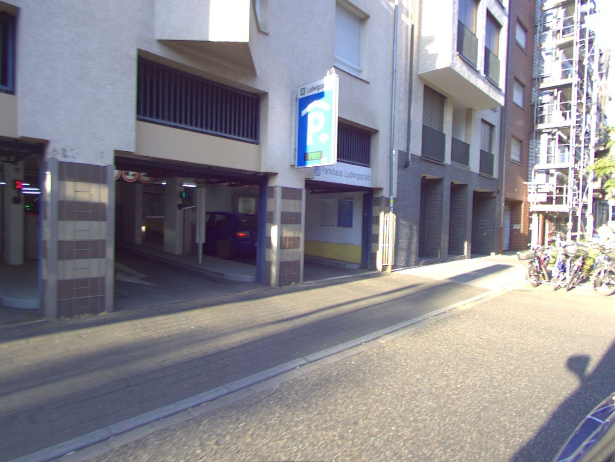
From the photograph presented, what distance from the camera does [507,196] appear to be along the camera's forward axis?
19.8 meters

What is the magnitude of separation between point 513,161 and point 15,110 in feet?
64.5

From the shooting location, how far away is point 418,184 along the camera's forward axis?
12009 millimetres

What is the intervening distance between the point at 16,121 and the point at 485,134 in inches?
646

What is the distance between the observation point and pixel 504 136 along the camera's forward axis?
58.8ft

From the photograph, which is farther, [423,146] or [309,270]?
[423,146]

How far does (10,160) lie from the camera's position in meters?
6.48

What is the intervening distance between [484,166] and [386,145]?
5842 millimetres

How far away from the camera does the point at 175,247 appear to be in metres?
11.2

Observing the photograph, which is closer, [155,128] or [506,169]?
[155,128]

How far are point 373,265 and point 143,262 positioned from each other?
20.7 feet

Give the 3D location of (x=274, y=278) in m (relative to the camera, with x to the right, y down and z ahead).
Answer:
(-0.68, 0.95, 7.81)

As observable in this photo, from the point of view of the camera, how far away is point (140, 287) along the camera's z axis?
7160 millimetres

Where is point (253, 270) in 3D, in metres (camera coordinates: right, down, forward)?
(-1.25, 0.89, 8.84)

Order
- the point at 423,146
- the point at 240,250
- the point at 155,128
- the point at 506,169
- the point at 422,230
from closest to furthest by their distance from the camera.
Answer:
1. the point at 155,128
2. the point at 240,250
3. the point at 423,146
4. the point at 422,230
5. the point at 506,169

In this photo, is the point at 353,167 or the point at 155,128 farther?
the point at 353,167

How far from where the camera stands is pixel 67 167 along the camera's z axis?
16.2ft

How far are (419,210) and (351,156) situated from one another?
2.72 metres

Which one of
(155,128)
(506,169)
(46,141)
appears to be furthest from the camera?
(506,169)

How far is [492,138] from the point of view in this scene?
1710 cm

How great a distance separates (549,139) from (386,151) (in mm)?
14874

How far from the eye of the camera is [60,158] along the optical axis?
4.88 metres

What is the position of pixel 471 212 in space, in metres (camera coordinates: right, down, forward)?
(6.42, -0.70, 15.19)
